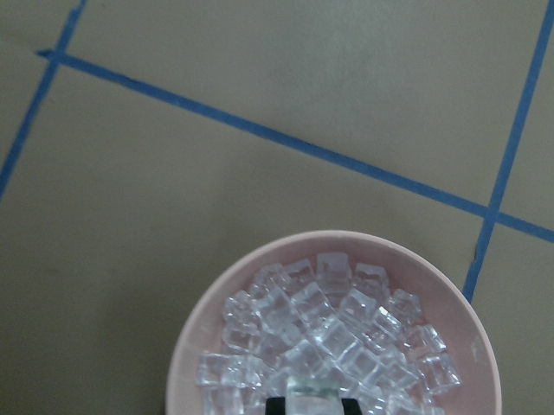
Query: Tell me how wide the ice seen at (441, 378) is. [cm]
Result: 2.4 cm wide.
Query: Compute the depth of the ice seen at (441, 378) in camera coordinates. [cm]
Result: It's 28.5 cm away.
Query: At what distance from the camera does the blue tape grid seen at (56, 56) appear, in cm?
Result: The camera is 35.2 cm from the blue tape grid seen at (56, 56).
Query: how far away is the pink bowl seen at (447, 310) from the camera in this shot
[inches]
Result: About 10.6 in.
